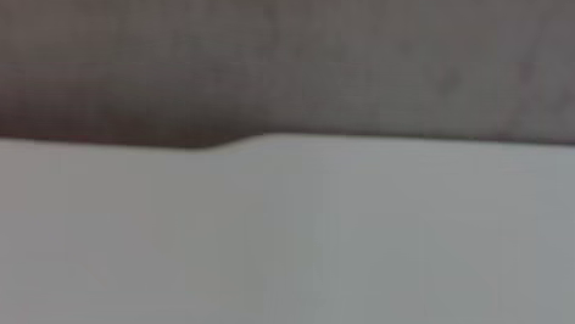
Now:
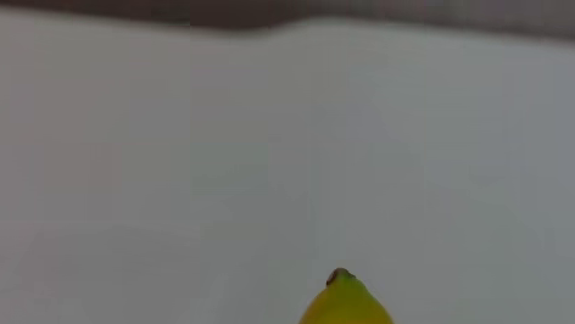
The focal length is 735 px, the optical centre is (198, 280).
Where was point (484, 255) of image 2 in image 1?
[418, 315]
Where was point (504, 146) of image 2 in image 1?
[433, 218]
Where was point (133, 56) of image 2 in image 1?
[100, 156]
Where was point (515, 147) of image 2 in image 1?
[443, 218]
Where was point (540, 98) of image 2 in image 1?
[463, 173]
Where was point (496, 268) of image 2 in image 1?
out of view
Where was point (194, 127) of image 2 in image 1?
[156, 215]
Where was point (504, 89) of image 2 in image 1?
[431, 167]
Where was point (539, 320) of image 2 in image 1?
out of view
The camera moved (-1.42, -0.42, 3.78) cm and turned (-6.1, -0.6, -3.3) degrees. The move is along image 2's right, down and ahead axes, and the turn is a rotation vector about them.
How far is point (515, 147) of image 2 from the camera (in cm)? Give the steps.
Match in image 1: (443, 218)
Lens distortion: small
With the camera's turn undone = (443, 218) rotated by (6.1, 0.6, 3.3) degrees = (461, 153)
Disparity in x = 461 − 515 = -54 px
Pixels from centre = 461 − 198 = 263 px
Depth = (focal length × move right − pixels from centre × move ahead) ÷ disparity = (735 × (-1.42) − 263 × 3.78) ÷ (-54) = (-1043.7 − 994.14) ÷ (-54) = -2037.84 ÷ (-54) = 37.7 cm
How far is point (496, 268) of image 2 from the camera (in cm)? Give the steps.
Match in image 1: out of view, so can't triangulate
Depth ≈ 33.5 cm
